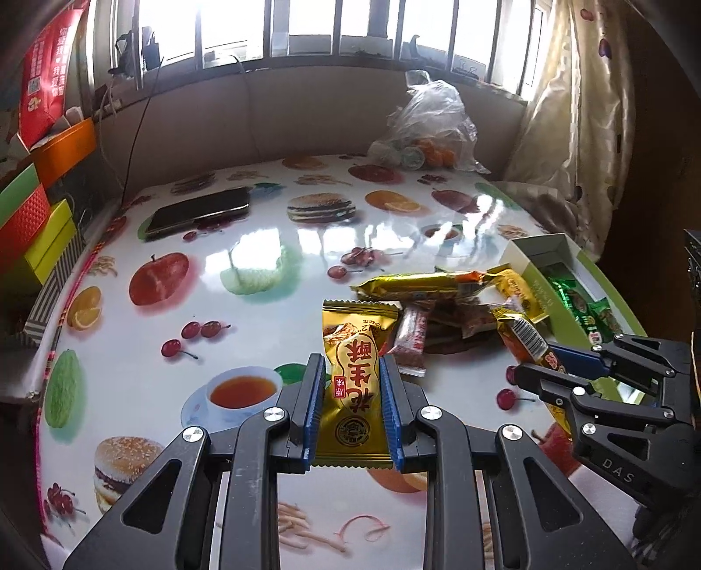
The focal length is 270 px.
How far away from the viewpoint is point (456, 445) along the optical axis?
2.46 inches

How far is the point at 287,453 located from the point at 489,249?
0.333 metres

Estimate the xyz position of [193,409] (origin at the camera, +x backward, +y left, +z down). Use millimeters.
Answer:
(-162, 114, 84)

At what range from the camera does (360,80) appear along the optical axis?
430 mm

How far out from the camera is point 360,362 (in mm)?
113

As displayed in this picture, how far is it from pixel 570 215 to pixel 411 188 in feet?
1.676

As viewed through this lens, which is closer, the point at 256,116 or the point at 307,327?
the point at 307,327

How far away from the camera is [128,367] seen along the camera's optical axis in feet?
0.569

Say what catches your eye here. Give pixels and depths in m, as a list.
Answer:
- gold foil peanut-candy packet [353, 381]: 0.109 m
- green-edged box [539, 245]: 0.293 m
- long gold bar [420, 283]: 0.214 m
- phone [200, 210]: 0.325 m
- gold snack bar [523, 342]: 0.137 m
- glossy fruit-print table [175, 307]: 0.222 m

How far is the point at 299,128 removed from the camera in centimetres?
46.8

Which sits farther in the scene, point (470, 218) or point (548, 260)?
point (470, 218)

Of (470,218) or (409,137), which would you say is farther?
(409,137)

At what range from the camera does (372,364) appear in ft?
0.372

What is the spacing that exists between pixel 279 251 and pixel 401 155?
0.330 m

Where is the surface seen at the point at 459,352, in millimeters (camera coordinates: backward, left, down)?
(-209, -93, 48)

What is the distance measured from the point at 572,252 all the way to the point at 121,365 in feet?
1.840

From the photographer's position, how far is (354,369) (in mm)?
111

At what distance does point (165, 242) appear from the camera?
0.950 feet
